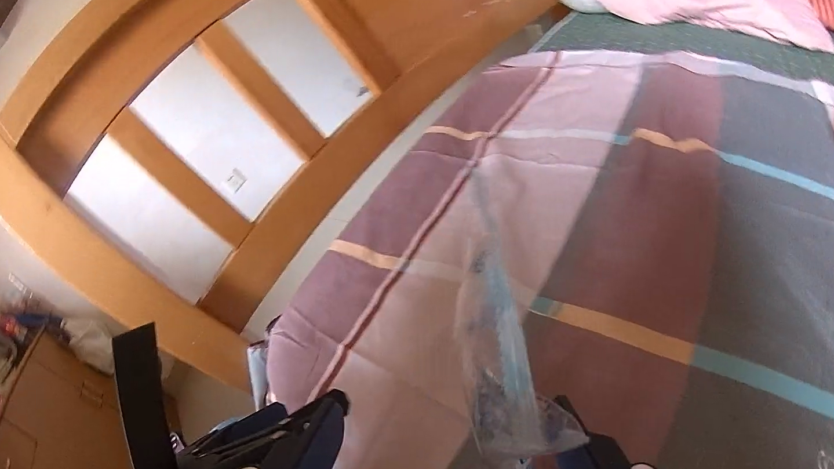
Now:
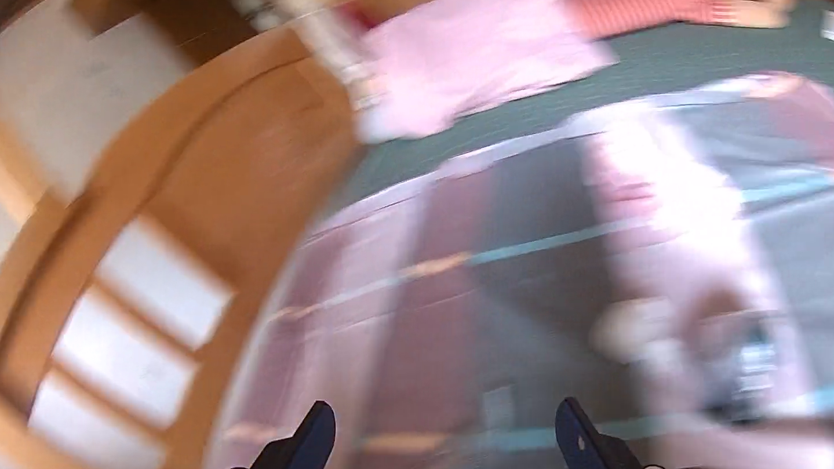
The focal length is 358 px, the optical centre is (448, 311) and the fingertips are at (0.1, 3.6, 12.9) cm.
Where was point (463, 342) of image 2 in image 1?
[705, 234]
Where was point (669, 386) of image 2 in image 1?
out of view
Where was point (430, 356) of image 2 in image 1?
[660, 233]
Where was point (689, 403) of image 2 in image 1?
out of view
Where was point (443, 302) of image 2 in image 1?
[671, 180]
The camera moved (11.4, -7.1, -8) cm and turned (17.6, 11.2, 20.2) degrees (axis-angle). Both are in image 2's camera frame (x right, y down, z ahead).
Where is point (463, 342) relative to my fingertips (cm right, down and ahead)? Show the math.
Same point in image 1: (705, 234)
Lens distortion: too large to triangulate
Depth by eye ~ 34.2 cm
Right of the camera = (x - centre x) * depth / focal length = (463 - 448) * 34.2 / 358 = 1.4 cm
Down from the camera = (y - centre y) * depth / focal length = (342 - 311) * 34.2 / 358 = 3.0 cm
Offset = (right, down, depth) - fingertips = (1.4, 3.0, 34.2) - (0.1, 3.6, 12.9) = (1.3, -0.6, 21.3) cm
Is that point where the fingertips would close? no
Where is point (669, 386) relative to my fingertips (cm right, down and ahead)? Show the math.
Same point in image 1: out of view, so can't triangulate
Depth by eye ~ 21.6 cm
Right of the camera ~ 15.8 cm
Down from the camera ~ 5.3 cm
Offset = (right, down, depth) - fingertips = (15.8, 5.3, 21.6) - (0.1, 3.6, 12.9) = (15.7, 1.7, 8.7) cm
Is that point where the fingertips would close? no
